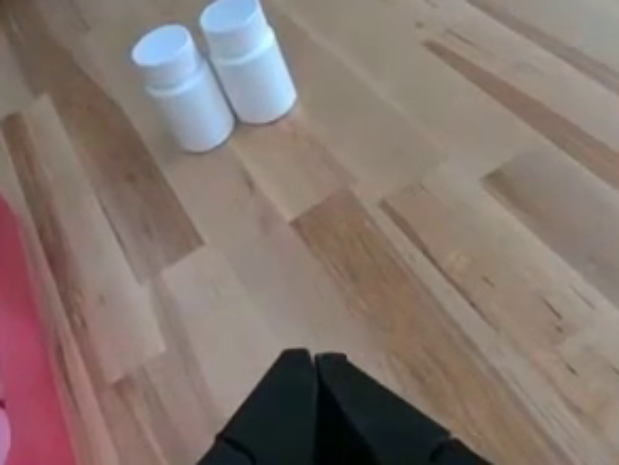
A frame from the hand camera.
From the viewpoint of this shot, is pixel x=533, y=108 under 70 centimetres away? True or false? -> true
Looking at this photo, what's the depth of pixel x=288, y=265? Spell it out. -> thirty-six centimetres
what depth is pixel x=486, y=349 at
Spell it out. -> thirty centimetres
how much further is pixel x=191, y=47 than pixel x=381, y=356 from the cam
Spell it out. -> seven centimetres
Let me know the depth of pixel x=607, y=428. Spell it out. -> twenty-seven centimetres
